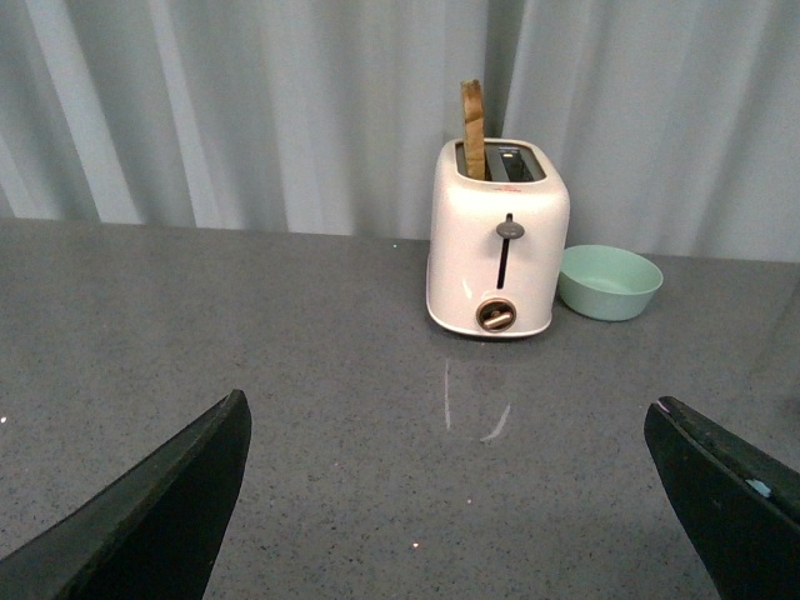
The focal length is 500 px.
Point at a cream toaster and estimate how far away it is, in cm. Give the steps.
Position in the image: (498, 228)
Opposite edges: (431, 233), (564, 243)
Size in the image = sqrt((564 - 431)^2 + (243 - 233)^2) = 133 px
Real size ≈ 12.8 cm
Distance from the camera = focal length * real size / size in the image = 500 * 12.8 / 133 = 48.1 cm
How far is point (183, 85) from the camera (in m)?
0.629
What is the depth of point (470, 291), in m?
0.488
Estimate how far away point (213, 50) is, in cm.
62.7
